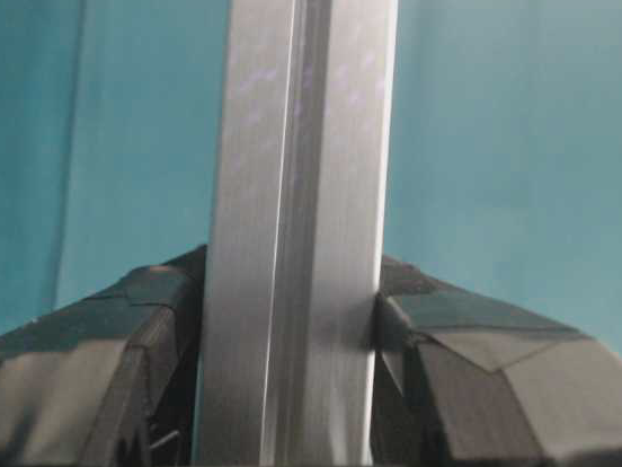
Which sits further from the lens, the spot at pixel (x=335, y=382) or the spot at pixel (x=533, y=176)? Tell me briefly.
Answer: My answer is the spot at pixel (x=533, y=176).
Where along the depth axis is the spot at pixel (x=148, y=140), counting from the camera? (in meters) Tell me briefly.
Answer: 0.492 metres from the camera.
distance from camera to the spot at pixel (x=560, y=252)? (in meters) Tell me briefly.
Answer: Depth: 0.512 metres.
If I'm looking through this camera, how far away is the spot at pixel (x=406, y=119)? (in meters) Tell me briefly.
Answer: Roughly 0.508 metres.
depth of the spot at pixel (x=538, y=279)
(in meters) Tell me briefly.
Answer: I'd say 0.512 metres.
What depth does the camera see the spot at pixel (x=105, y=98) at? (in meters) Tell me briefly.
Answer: 0.490 metres, roughly.
